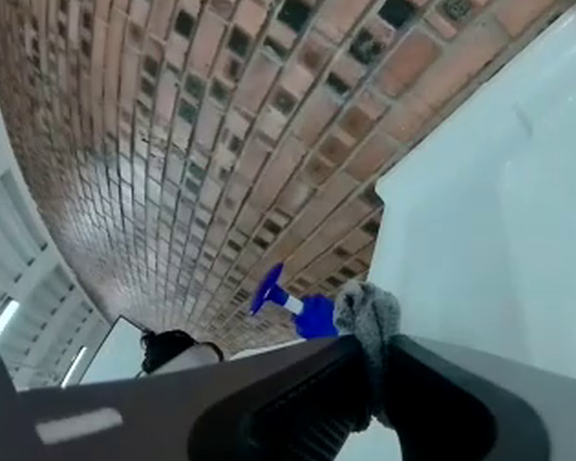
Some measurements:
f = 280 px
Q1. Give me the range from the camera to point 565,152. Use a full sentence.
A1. Point 565,152 appears at a camera distance of 18.1 centimeters.

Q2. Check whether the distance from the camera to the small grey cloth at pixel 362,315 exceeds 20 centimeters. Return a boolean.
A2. false

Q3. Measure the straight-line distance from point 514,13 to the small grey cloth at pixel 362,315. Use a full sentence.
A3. As the crow flies, point 514,13 to the small grey cloth at pixel 362,315 is 40.6 centimeters.

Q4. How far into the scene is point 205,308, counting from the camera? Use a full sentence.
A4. Along the camera's viewing axis, point 205,308 is 147.8 centimeters out.

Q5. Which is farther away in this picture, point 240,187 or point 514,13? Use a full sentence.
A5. Seen from the camera, of point 240,187 and point 514,13 the further one is point 240,187.

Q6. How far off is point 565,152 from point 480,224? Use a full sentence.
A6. Measured in 3D, the distance from point 480,224 to point 565,152 is 12.6 centimeters.

